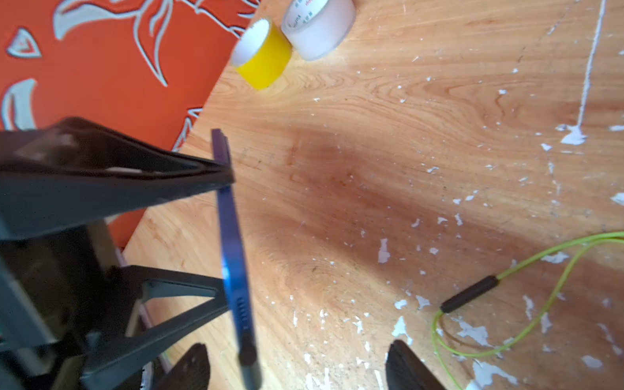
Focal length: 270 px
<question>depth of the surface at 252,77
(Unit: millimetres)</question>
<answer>419</answer>
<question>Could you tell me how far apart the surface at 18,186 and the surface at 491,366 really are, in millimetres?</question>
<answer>229</answer>
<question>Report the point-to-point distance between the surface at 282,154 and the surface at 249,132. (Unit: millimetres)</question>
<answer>99</answer>
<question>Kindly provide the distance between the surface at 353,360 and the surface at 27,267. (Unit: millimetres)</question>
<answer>195</answer>
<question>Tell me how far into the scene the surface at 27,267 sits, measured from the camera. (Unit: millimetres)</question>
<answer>89</answer>
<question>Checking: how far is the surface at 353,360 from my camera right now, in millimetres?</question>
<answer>198</answer>
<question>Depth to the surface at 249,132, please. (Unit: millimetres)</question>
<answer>414</answer>
